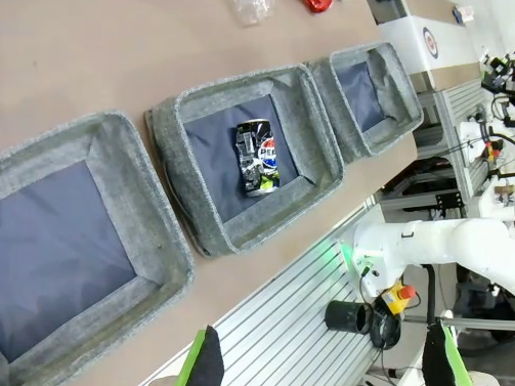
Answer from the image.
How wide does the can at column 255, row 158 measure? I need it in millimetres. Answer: 58 mm
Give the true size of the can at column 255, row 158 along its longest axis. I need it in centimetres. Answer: 11 cm
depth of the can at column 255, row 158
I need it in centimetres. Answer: 55 cm
